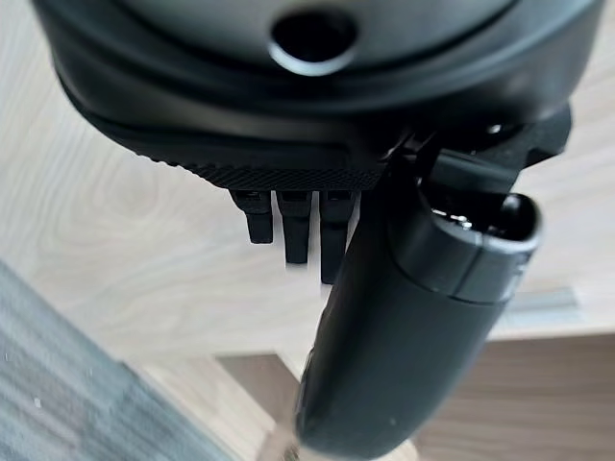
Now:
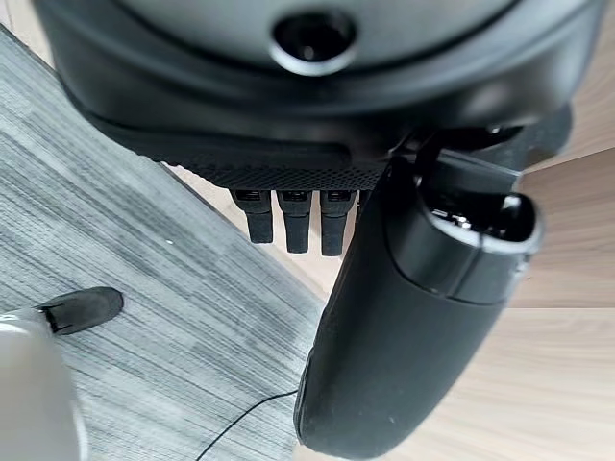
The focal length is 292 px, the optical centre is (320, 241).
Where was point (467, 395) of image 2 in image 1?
out of view
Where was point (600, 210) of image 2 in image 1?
[504, 413]
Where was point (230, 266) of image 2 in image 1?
[117, 436]
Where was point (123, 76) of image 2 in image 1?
on the gripper
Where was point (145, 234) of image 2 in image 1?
[10, 404]
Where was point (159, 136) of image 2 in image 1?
on the gripper
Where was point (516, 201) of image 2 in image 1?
on the gripper
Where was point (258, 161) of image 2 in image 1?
on the gripper
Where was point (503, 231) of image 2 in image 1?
on the gripper
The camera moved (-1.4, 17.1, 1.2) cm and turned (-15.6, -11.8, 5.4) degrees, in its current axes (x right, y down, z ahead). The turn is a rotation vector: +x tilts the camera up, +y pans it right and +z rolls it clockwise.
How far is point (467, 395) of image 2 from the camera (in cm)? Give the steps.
In image 1: out of view, so can't triangulate
Depth by eye ≈ 45.6 cm
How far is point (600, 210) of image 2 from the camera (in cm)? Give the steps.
In image 1: (504, 413)
Lens distortion: small
Without the rotation = (504, 413) rotated by (15.6, 11.8, -5.4) degrees = (586, 317)
Shift in y = 317 − 210 = 107 px
Pixels from centre = 317 − 241 = 76 px
Depth = (focal length × move down − pixels from centre × move ahead) ÷ shift = (292 × 17.1 − 76 × 1.2) ÷ 107 = (4993.2 − 91.2) ÷ 107 = 4902 ÷ 107 = 45.8 cm
